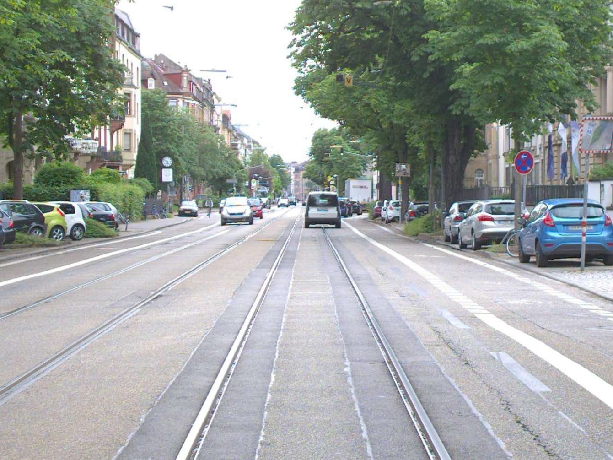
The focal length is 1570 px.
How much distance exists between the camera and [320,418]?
10.7 m

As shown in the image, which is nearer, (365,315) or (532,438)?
(532,438)

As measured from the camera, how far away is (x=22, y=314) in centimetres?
1973

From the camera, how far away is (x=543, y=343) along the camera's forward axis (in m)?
16.0

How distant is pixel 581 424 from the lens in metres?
10.5

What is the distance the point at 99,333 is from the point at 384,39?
4628 centimetres

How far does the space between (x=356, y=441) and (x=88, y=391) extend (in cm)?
308

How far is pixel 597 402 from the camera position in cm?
1142

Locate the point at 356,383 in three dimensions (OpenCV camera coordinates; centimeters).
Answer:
(40, 123, 1259)

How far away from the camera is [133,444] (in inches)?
378

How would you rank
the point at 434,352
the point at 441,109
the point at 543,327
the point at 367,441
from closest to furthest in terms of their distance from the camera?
1. the point at 367,441
2. the point at 434,352
3. the point at 543,327
4. the point at 441,109

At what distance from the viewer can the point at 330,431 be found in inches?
394

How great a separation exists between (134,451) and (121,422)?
4.37 feet

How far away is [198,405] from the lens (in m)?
11.2

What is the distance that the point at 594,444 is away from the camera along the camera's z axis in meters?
9.57

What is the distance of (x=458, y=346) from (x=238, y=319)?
4004 mm

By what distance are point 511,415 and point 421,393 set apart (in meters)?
1.15

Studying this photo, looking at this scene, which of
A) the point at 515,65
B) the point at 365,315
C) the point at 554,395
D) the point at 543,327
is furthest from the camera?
the point at 515,65

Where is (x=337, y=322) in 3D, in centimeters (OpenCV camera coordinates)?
(36, 108, 1832)

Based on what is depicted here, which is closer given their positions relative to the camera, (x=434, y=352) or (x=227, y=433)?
(x=227, y=433)

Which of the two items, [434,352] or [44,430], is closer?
[44,430]

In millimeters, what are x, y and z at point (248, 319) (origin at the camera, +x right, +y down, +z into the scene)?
(-700, 1070, 18984)

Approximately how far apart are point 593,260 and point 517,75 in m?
10.5
